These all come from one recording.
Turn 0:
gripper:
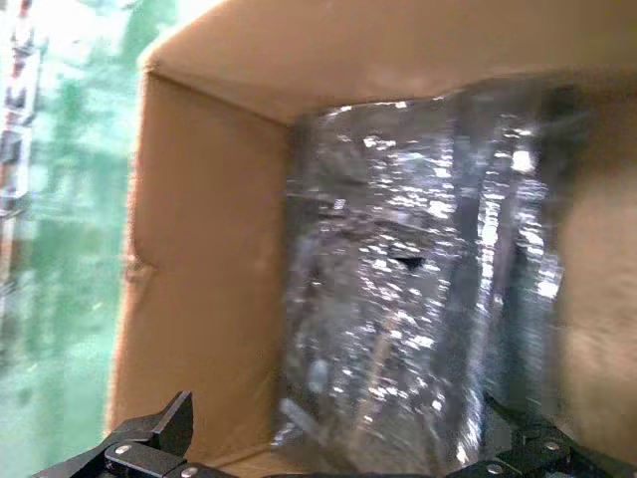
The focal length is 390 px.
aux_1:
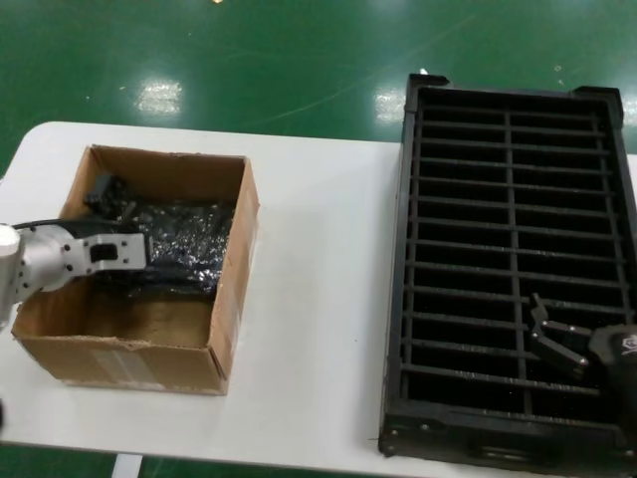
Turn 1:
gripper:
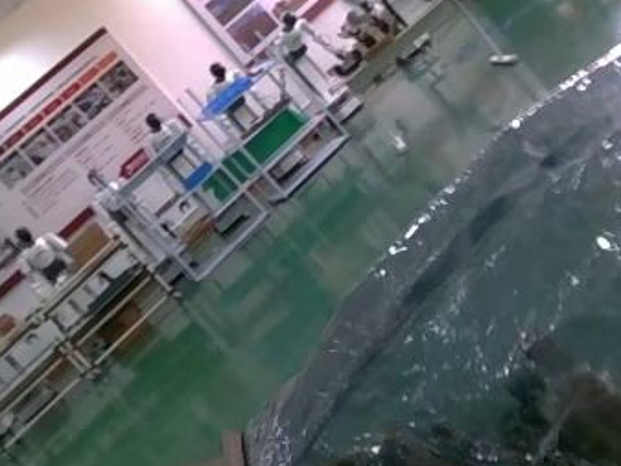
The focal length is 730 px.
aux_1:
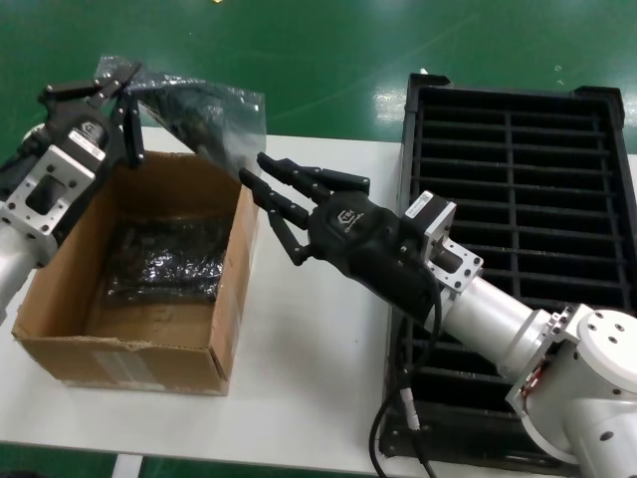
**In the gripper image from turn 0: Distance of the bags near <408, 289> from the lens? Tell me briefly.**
21cm, roughly.

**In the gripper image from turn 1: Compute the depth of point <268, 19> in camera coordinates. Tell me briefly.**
Depth: 770cm.

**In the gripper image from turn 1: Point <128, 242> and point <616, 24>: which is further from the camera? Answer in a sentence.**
Point <128, 242> is the farther one.

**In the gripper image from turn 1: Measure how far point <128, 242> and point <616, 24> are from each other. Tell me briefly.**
About 460cm.

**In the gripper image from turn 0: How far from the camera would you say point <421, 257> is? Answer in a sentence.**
It's about 20cm away.

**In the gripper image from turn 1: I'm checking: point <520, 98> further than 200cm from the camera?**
yes

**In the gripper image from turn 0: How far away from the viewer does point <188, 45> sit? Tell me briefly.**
Approximately 18cm.

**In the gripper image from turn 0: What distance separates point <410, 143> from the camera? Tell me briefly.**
Close to 21cm.

